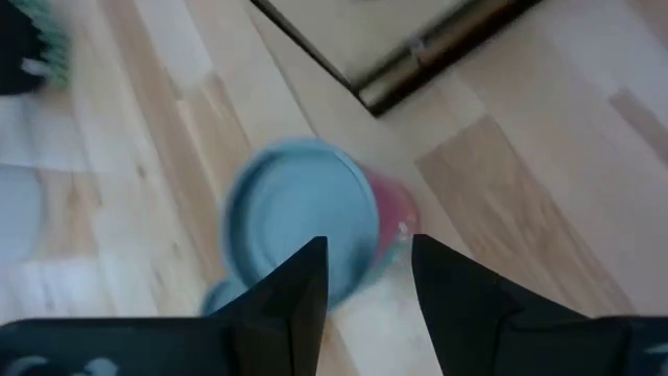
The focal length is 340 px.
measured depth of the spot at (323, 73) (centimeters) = 22.1
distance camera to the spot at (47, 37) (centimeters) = 33.2
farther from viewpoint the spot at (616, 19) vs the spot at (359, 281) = spot at (616, 19)
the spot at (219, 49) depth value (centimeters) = 26.0
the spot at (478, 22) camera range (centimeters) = 17.9
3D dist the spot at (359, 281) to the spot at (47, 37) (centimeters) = 41.1
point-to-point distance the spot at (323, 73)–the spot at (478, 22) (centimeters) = 9.5
